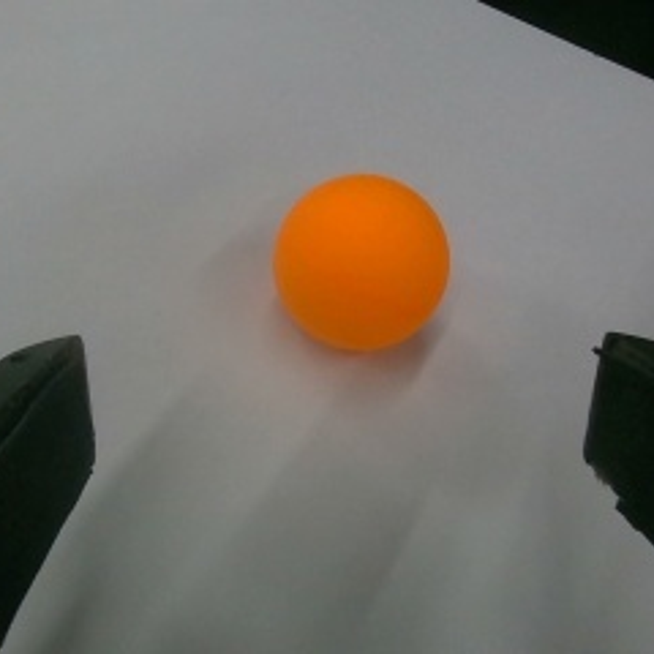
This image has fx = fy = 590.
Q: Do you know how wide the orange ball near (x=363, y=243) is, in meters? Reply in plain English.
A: The orange ball near (x=363, y=243) is roughly 0.038 meters across.
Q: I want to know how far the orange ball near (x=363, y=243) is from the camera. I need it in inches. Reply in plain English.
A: In camera coordinates, the orange ball near (x=363, y=243) has a depth of 4.7 inches.
